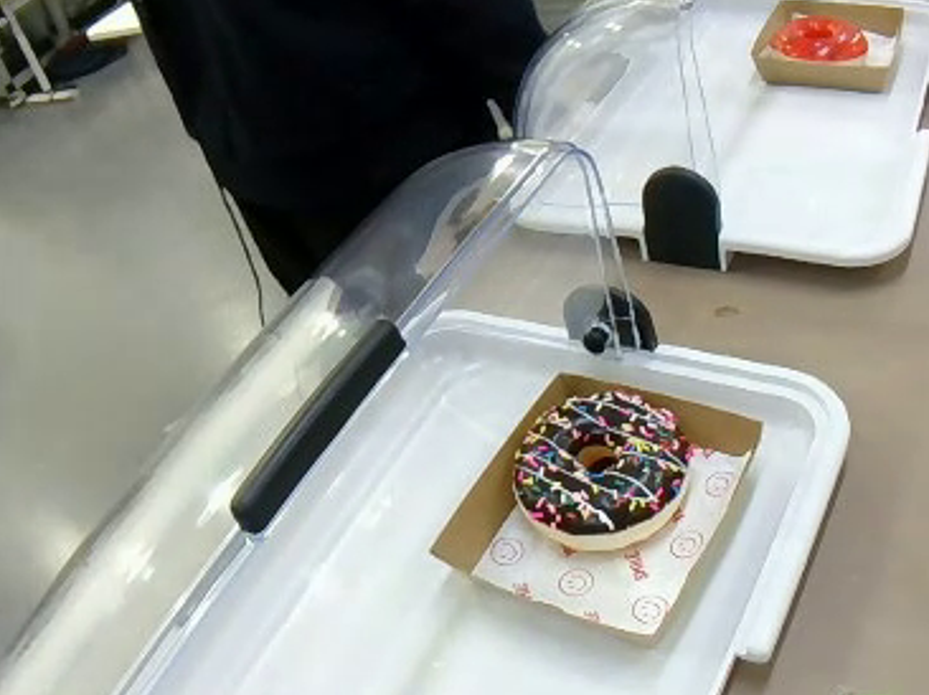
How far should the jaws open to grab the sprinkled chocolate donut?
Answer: 8.9 cm
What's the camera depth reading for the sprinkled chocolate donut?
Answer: 47.0 cm
